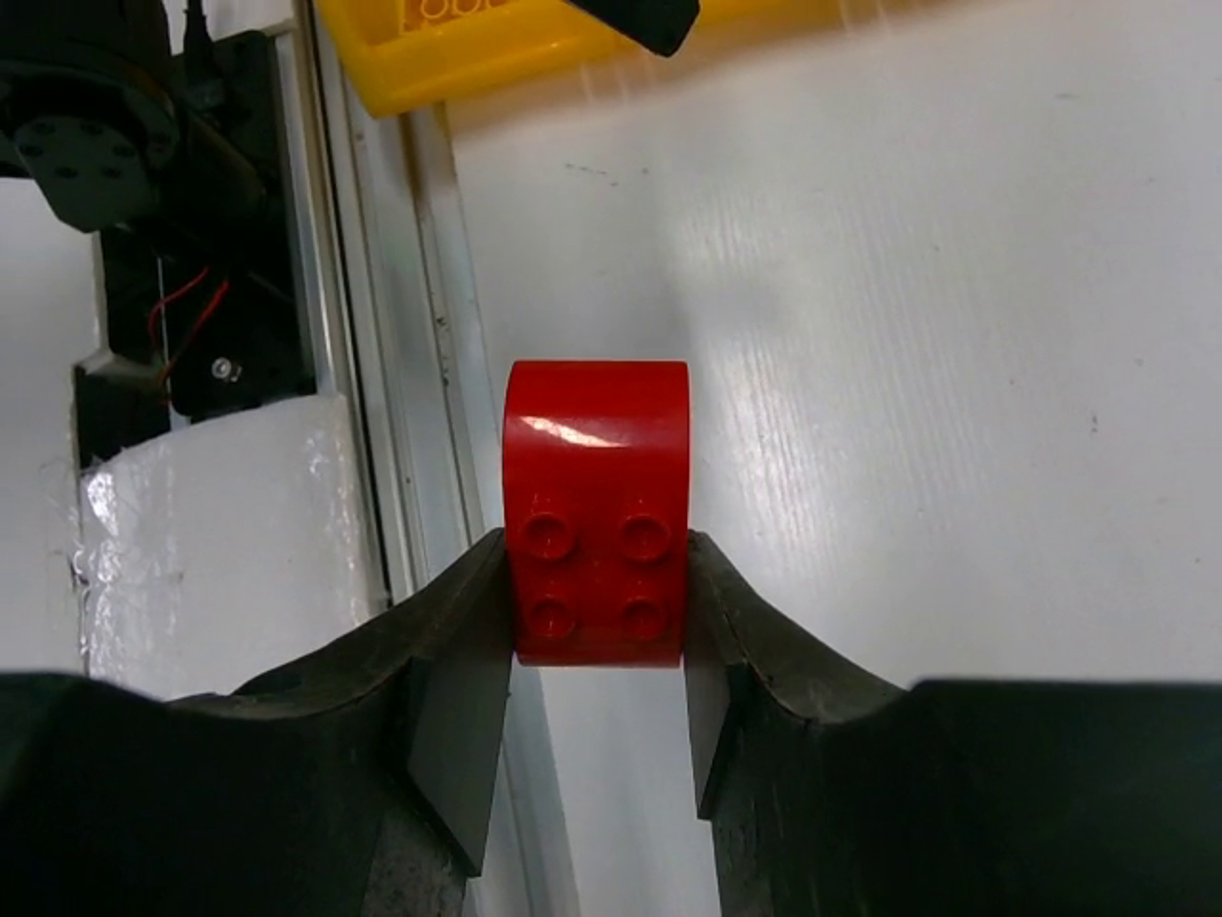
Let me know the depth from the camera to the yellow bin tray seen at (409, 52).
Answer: ~32.7 cm
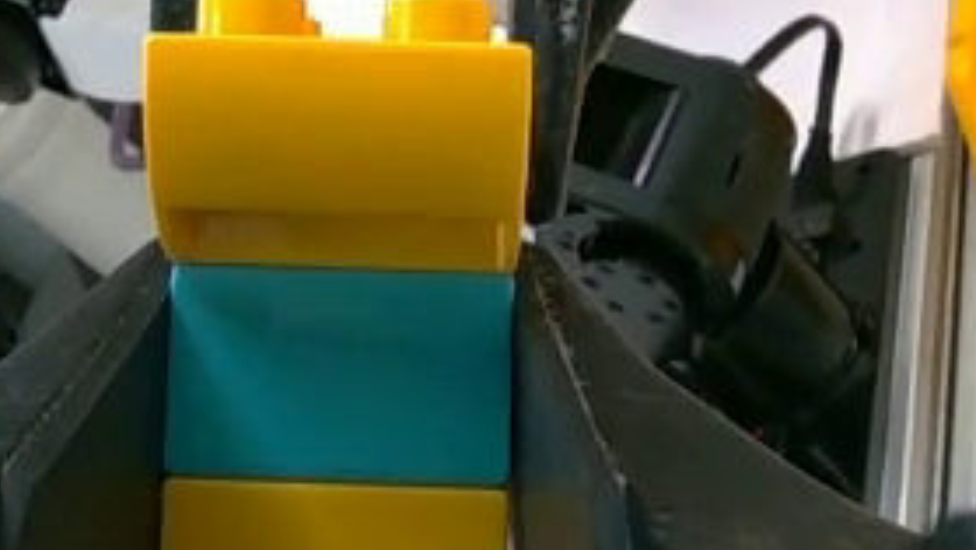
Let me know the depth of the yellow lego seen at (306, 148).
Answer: ~12.0 cm
